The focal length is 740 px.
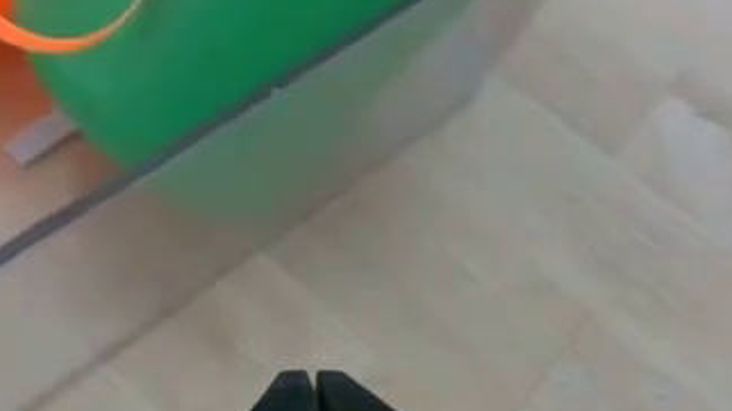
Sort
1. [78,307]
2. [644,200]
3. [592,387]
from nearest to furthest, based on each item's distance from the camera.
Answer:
[78,307]
[592,387]
[644,200]

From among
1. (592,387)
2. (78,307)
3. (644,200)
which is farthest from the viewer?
(644,200)

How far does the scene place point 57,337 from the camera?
0.550 feet

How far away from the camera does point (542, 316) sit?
8.00 inches

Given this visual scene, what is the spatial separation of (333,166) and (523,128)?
0.06 meters

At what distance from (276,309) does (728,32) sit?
0.611ft

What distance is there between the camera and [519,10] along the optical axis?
25.7 cm

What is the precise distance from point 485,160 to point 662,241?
55mm

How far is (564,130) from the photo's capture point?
0.24 meters

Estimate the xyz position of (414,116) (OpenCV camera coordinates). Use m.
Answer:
(0.013, -0.026, 0.226)

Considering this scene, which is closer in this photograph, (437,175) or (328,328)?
(328,328)

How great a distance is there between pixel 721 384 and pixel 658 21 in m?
0.12

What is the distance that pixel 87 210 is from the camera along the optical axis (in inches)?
7.32

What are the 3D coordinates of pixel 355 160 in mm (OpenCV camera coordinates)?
(-4, -13, 214)

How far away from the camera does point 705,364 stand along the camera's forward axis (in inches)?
8.20

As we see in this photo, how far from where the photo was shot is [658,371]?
0.668ft

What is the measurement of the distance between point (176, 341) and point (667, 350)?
0.13 meters

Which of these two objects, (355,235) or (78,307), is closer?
(78,307)

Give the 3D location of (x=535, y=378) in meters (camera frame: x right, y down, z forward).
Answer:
(0.042, 0.045, 0.194)

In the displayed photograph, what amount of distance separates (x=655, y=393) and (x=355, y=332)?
80 mm

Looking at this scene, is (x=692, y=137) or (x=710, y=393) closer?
(x=710, y=393)

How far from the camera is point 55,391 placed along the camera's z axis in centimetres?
16.1

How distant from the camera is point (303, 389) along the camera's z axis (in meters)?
0.09
